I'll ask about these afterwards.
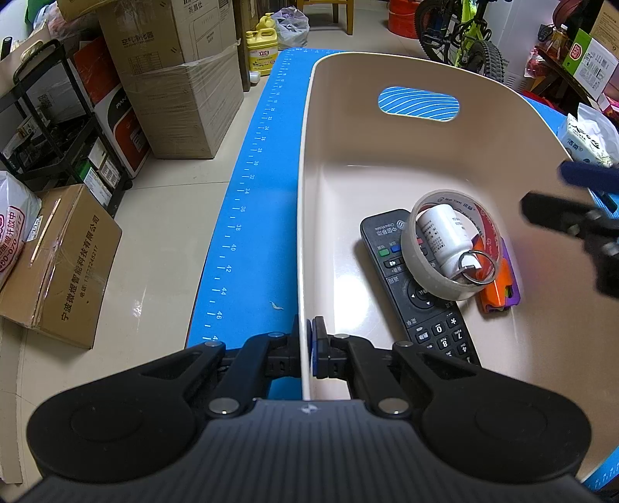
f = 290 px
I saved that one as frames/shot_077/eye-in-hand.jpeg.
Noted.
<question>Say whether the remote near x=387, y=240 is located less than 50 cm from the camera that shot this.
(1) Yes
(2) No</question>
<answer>(1)</answer>
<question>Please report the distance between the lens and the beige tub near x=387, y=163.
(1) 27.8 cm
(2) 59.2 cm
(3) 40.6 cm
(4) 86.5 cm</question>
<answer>(1)</answer>
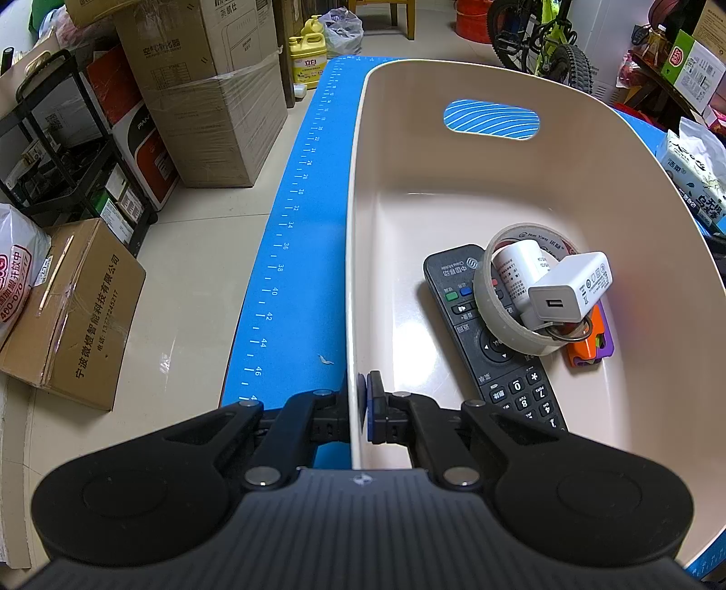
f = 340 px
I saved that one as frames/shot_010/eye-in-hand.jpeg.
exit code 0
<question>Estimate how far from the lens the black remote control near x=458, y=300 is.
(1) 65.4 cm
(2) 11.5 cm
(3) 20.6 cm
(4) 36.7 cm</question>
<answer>(3)</answer>
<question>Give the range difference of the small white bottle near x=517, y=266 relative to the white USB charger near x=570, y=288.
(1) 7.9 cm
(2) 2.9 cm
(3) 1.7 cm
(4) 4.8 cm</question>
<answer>(4)</answer>
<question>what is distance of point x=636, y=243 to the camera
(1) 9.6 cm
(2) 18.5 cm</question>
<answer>(2)</answer>
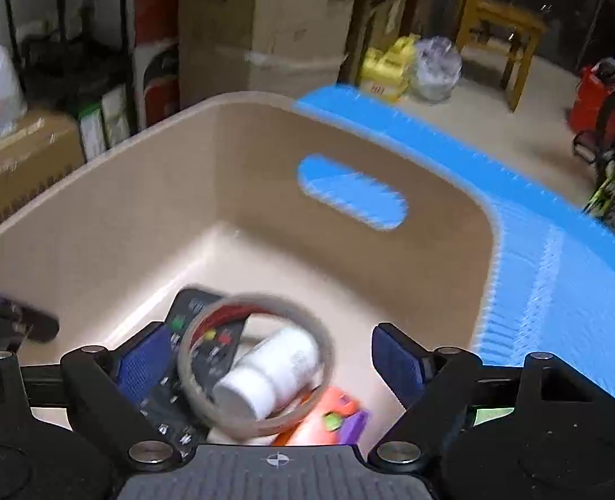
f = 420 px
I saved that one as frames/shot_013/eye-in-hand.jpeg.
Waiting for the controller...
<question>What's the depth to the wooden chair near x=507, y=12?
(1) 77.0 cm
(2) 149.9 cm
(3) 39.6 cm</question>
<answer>(2)</answer>
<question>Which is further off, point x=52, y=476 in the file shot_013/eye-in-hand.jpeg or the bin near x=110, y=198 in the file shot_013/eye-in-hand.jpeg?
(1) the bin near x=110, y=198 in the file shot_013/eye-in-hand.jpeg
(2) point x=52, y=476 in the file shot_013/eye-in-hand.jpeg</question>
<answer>(1)</answer>
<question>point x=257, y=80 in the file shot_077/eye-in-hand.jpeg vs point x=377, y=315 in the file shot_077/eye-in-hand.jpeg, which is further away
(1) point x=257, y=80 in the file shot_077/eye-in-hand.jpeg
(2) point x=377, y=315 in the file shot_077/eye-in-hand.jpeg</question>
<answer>(1)</answer>
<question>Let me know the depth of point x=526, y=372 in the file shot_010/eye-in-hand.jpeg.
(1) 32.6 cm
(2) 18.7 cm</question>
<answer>(2)</answer>
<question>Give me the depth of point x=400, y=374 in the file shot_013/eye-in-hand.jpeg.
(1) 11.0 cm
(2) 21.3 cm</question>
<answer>(1)</answer>
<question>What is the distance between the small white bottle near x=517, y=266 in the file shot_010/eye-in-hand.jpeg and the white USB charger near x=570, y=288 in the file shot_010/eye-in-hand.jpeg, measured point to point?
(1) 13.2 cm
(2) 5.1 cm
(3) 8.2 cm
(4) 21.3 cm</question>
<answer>(2)</answer>
